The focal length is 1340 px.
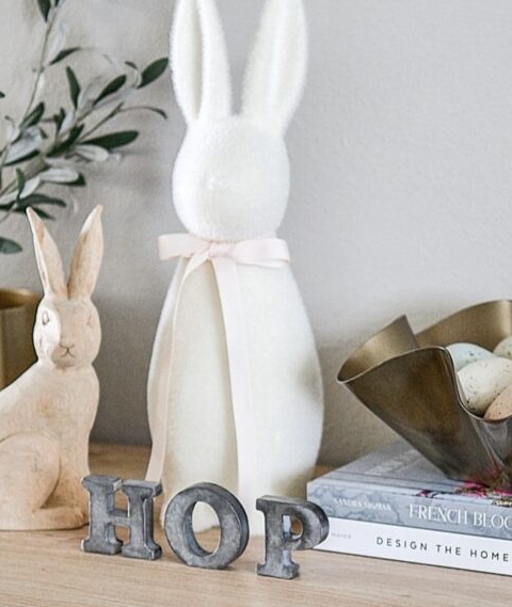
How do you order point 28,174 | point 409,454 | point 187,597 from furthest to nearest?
point 28,174
point 409,454
point 187,597

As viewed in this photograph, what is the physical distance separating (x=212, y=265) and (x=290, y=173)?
0.68 ft

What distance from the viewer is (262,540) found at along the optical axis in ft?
3.84

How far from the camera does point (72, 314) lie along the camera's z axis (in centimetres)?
121

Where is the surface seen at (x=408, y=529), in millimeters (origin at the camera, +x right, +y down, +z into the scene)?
(125, 187, 1099)

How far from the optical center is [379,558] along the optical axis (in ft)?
3.64

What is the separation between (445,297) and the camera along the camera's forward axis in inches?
53.3

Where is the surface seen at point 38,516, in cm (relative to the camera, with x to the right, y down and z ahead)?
(-19, 19, 120)

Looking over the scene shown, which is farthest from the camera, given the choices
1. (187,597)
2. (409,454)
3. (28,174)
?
(28,174)

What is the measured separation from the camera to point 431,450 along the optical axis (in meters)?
1.15

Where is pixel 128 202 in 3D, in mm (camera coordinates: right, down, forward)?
(-141, -112, 1483)

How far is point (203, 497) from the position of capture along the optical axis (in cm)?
108

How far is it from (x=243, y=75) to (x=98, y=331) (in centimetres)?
33

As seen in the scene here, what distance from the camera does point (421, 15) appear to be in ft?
4.33

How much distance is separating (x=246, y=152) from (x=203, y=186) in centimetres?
5

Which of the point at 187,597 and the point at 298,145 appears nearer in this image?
the point at 187,597

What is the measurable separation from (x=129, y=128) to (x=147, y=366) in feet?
0.87

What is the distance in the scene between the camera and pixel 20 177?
141cm

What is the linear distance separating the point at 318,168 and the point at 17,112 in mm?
371

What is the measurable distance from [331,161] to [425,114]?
11cm

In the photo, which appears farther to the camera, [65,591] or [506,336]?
[506,336]

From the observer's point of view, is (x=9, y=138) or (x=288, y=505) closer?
(x=288, y=505)

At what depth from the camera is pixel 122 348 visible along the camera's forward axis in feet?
4.97
